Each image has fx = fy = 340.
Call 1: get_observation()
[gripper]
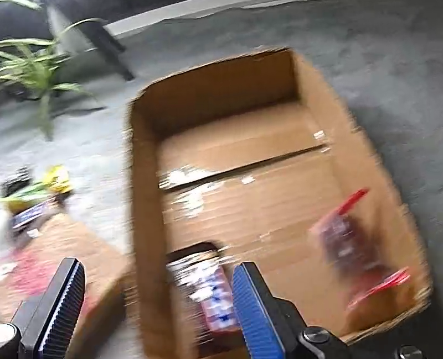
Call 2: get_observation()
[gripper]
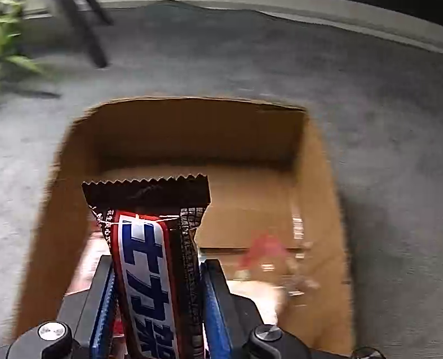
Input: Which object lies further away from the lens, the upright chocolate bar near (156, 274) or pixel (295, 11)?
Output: pixel (295, 11)
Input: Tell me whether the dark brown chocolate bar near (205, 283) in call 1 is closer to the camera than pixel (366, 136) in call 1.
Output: yep
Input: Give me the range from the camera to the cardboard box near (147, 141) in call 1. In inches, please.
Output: 12.6in
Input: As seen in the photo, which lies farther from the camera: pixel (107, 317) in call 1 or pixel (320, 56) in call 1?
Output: pixel (320, 56) in call 1
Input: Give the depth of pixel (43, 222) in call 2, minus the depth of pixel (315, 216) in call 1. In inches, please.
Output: -3.5in
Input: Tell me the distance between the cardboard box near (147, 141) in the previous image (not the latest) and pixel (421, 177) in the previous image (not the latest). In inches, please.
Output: 10.2in
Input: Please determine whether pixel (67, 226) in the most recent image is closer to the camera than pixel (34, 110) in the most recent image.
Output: yep
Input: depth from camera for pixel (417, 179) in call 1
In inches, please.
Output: 10.6in
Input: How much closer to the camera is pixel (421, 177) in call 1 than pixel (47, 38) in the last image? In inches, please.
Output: 4.3in
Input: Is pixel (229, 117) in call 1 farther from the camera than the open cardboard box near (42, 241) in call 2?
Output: yep
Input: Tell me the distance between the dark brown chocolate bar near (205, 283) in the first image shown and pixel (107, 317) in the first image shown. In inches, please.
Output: 3.6in
